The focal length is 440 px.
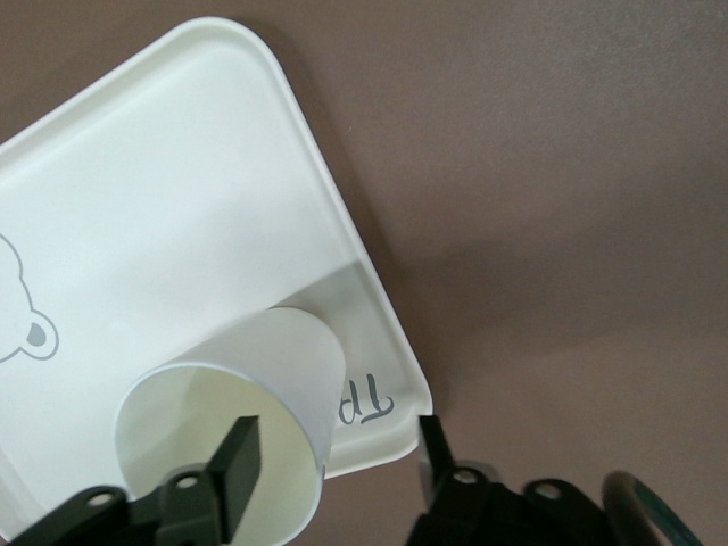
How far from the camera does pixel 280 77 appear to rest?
0.600 feet

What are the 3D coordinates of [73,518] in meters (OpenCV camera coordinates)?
(-0.066, 0.055, 0.098)

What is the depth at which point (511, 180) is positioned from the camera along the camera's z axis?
0.19 meters

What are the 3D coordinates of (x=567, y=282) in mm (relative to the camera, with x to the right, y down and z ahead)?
(89, 4, 195)

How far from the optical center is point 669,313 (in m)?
0.19

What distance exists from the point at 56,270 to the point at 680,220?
1.006ft

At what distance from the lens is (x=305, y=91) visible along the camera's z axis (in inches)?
7.62

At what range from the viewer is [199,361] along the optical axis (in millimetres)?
139

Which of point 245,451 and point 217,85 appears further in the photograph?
point 217,85

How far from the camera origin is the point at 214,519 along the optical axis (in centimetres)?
9.3

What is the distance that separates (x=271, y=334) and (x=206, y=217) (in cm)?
7.6

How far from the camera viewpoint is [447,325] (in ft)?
0.69

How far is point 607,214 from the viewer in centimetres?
18.5

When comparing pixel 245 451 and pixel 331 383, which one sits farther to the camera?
pixel 331 383

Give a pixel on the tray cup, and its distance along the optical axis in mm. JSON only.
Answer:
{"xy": [278, 360], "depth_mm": 155}

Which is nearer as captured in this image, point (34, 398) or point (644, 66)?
point (644, 66)

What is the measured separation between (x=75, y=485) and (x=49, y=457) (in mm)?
24

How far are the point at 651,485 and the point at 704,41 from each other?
19.7 cm
